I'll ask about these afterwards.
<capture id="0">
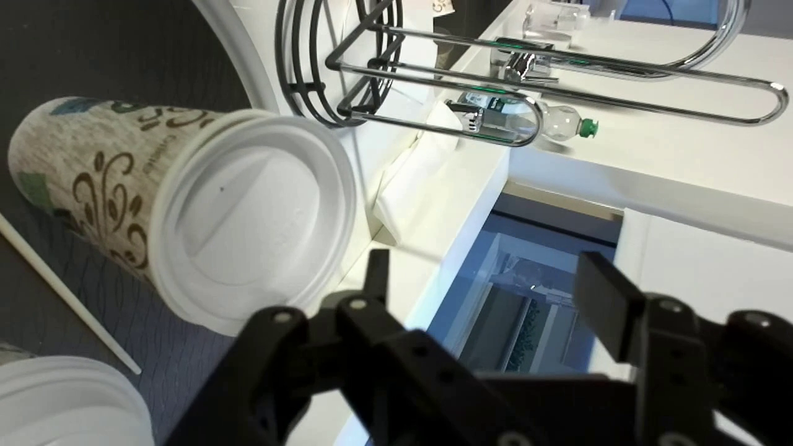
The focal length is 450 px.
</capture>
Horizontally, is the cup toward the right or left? left
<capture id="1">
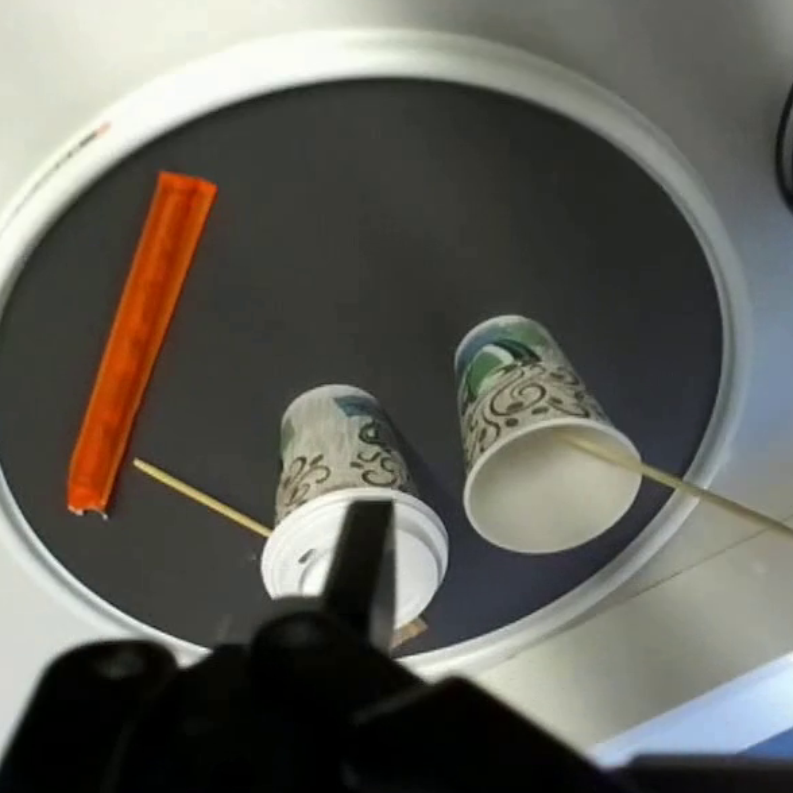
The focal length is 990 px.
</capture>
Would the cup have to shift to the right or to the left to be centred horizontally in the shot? left
